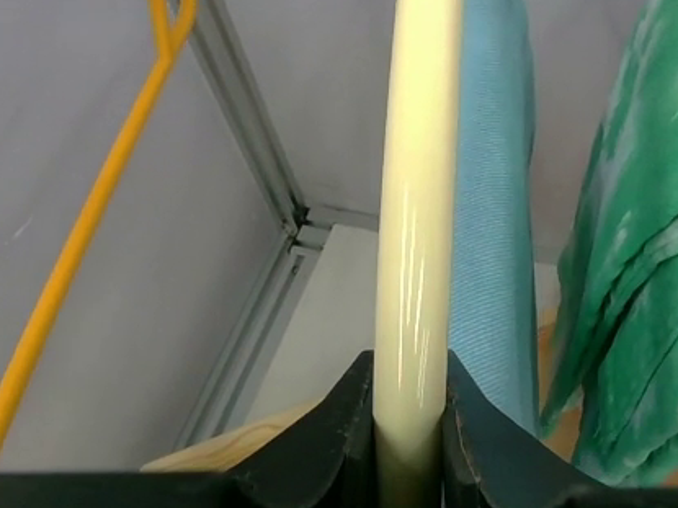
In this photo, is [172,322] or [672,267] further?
[172,322]

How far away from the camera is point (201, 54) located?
22.53 inches

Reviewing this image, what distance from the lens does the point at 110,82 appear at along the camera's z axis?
1.640ft

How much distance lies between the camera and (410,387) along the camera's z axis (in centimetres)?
10.4

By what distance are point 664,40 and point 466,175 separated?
123mm

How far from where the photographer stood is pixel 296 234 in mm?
753

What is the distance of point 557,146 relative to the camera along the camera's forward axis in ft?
1.75

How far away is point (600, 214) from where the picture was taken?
0.26 metres

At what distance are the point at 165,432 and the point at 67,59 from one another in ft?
1.17

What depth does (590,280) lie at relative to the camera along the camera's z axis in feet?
0.79

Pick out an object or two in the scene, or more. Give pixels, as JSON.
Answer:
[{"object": "thin cream hanger", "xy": [417, 136]}, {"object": "light blue trousers", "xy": [497, 185]}]

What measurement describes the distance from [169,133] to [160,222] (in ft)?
0.26

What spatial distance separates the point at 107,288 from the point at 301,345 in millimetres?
197

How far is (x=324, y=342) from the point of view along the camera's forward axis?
0.64 m

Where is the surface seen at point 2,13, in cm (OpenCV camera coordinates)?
(-20.2, -14.5, 41.3)

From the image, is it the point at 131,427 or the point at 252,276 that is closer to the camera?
the point at 131,427

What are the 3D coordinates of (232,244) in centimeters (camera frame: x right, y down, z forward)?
(-11.1, -1.0, 69.2)

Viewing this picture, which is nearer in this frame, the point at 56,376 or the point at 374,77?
the point at 56,376
